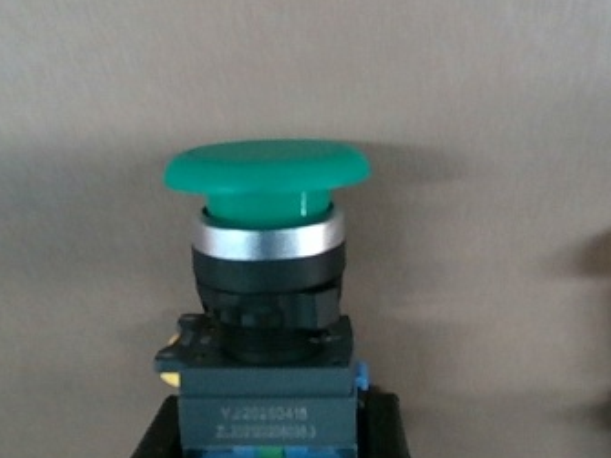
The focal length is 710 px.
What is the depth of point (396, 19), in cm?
15.0
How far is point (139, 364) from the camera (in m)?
0.163
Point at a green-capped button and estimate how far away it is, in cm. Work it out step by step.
Pixel: (259, 183)
Opposite edges: (166, 185), (349, 185)
Apparent span = 349 − 166 = 183 px
True span ≈ 3.5 cm
Distance = focal length × true span / apparent span = 710 × 3.5 / 183 = 13.6 cm
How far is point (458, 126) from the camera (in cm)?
15.2
